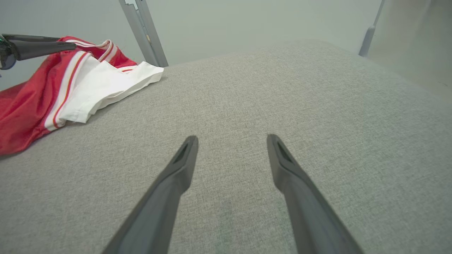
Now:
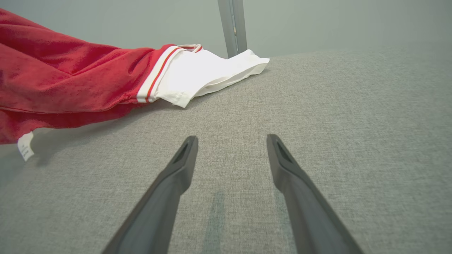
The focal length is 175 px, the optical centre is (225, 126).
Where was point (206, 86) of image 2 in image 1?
[108, 98]
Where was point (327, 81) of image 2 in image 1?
[206, 82]
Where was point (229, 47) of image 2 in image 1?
[146, 53]
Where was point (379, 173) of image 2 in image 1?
[219, 141]
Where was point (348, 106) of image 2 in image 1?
[214, 99]
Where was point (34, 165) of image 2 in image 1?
out of view
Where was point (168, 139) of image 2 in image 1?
[69, 150]
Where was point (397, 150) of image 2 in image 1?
[235, 124]
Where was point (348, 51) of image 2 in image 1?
[231, 55]
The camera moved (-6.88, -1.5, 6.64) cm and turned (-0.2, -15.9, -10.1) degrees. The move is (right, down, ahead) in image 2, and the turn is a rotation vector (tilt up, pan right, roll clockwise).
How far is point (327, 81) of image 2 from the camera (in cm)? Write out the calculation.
In image 1: (206, 82)
Lens distortion: small
With the camera's turn undone = (206, 82) rotated by (0.2, 15.9, 10.1) degrees = (263, 82)
Parallax in x = 263 − 327 = -64 px
Pixels from centre = 263 − 225 = 38 px
Depth = (focal length × move right − pixels from centre × move ahead) ÷ parallax = (175 × (-6.88) − 38 × 6.64) ÷ (-64) = (-1204 − 252.32) ÷ (-64) = -1456.32 ÷ (-64) = 22.8 cm
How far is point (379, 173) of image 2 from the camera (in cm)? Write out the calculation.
In image 1: (219, 141)
Lens distortion: small
With the camera's turn undone = (219, 141) rotated by (0.2, 15.9, 10.1) degrees = (266, 144)
Parallax in x = 266 − 379 = -113 px
Pixels from centre = 266 − 225 = 41 px
Depth = (focal length × move right − pixels from centre × move ahead) ÷ parallax = (175 × (-6.88) − 41 × 6.64) ÷ (-113) = (-1204 − 272.24) ÷ (-113) = -1476.24 ÷ (-113) = 13.1 cm
